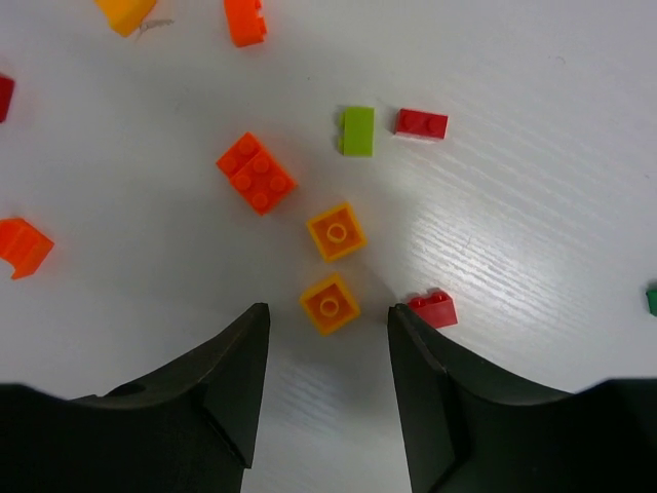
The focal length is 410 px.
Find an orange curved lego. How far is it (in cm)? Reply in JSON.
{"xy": [26, 247], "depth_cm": 14.5}
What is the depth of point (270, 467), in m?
0.163
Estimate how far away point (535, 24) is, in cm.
13.4
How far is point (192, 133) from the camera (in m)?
0.141
